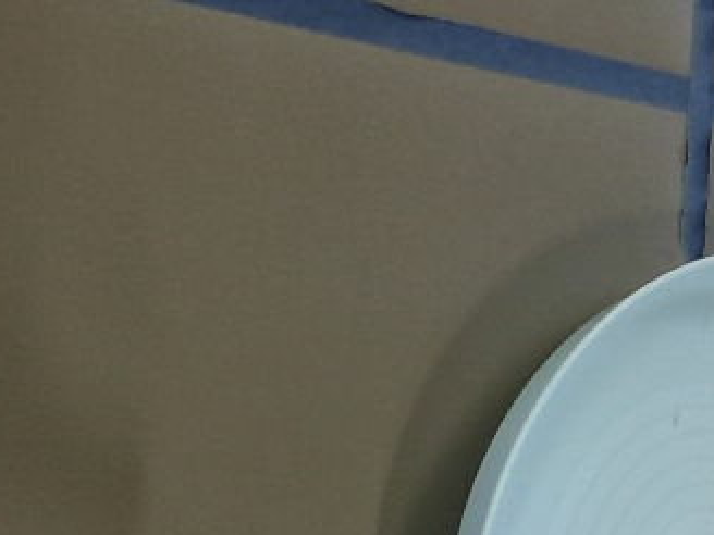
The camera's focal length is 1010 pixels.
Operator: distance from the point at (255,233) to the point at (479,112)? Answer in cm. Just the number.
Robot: 6.7
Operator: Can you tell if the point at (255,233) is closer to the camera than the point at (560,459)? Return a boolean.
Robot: True
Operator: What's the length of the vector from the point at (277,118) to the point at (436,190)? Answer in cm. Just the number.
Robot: 4.4
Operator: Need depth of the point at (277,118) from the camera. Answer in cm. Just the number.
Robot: 22.3
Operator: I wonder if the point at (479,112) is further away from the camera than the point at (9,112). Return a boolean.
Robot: True
